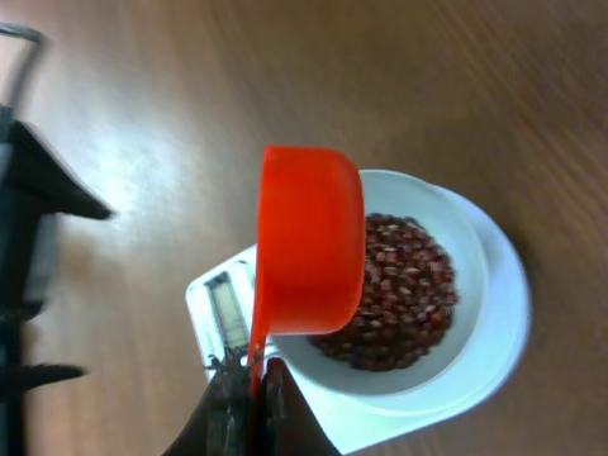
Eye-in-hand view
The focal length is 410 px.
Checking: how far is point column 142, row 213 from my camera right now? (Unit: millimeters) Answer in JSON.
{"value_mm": 400}
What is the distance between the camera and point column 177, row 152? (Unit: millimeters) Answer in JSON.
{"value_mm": 409}
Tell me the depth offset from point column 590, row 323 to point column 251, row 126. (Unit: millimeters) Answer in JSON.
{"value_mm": 129}
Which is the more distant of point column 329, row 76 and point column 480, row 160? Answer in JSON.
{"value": "point column 329, row 76"}
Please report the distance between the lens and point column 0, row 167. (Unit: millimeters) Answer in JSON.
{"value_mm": 129}
